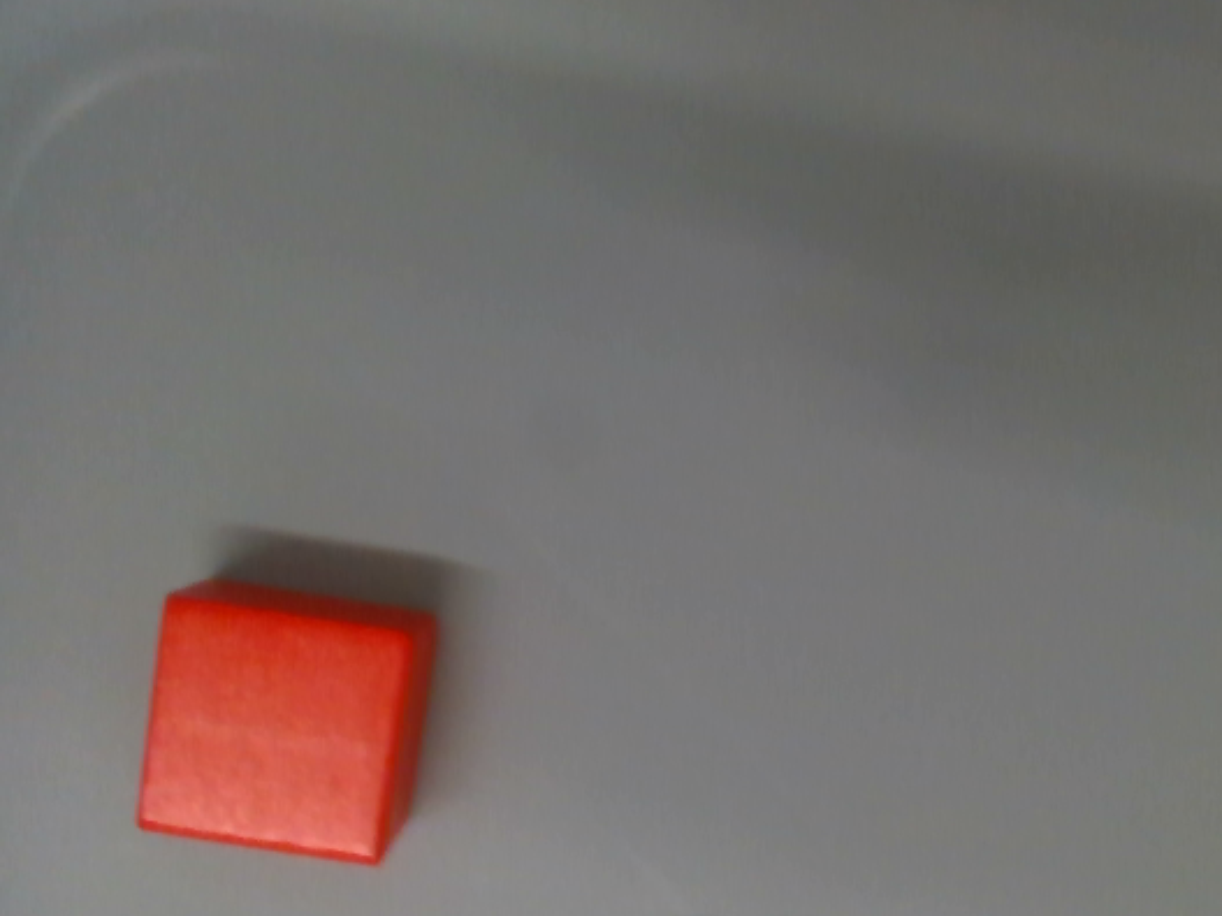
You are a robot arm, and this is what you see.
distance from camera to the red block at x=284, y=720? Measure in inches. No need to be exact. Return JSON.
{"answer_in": 10}

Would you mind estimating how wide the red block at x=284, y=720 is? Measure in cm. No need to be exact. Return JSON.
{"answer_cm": 5}

